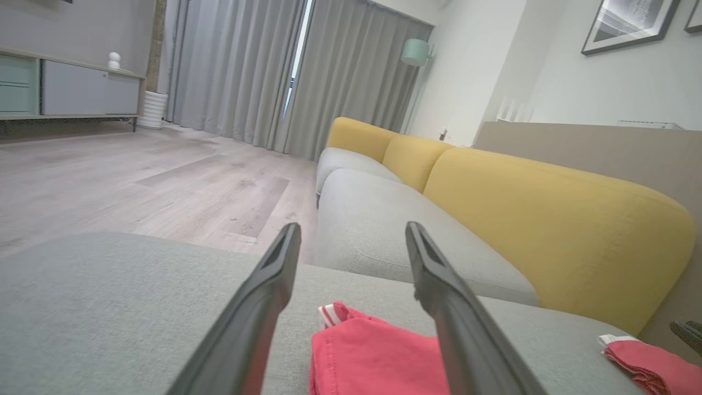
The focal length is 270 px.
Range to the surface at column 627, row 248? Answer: 60.6 cm, roughly.
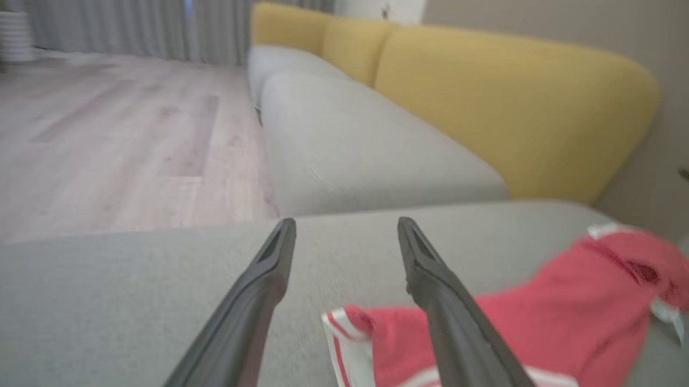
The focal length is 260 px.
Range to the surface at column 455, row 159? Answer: 68.0 cm, roughly.
